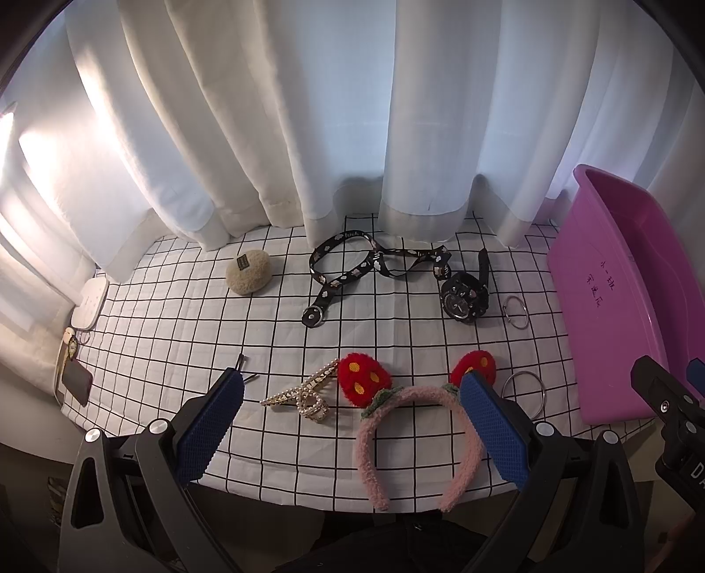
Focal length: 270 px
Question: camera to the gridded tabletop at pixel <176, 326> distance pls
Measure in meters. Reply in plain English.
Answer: The estimated depth of the gridded tabletop at pixel <176, 326> from the camera is 0.383 meters.

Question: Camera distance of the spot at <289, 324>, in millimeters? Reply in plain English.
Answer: The spot at <289, 324> has a depth from the camera of 372 millimeters.

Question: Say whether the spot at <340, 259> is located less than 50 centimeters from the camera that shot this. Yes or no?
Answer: Yes

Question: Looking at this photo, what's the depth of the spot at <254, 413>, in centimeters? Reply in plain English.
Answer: Looking through the camera, the spot at <254, 413> is about 31.2 centimeters away.

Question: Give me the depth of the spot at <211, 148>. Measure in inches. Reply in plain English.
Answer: Relative to the camera, the spot at <211, 148> sits at a depth of 11.5 inches.

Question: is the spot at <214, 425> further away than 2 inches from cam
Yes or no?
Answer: Yes

